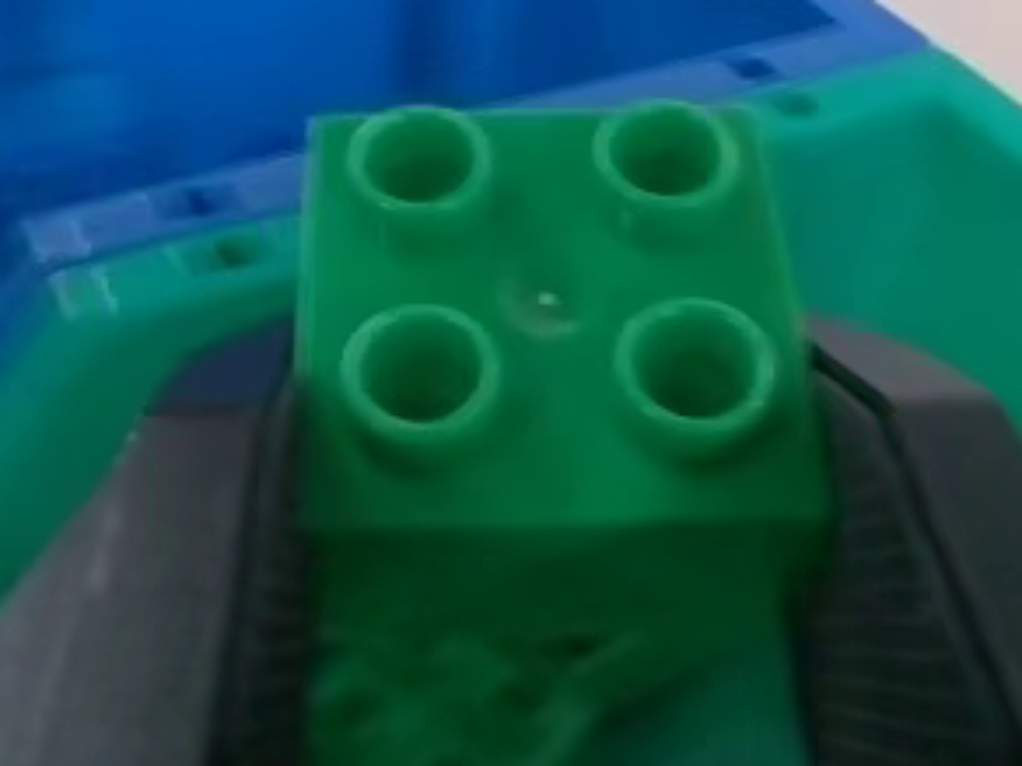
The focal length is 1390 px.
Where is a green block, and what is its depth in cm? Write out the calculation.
Position in the image: (547, 327)
Endpoints: (554, 112), (569, 640)
Apparent size = sqrt((569 - 554)**2 + (640 - 112)**2) = 528 px
True size ~ 3.5 cm
Distance = focal length * true size / apparent size = 1390 * 3.5 / 528 = 9.2 cm
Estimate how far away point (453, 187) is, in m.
0.094
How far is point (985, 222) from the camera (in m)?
0.203
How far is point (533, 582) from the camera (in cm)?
8.3
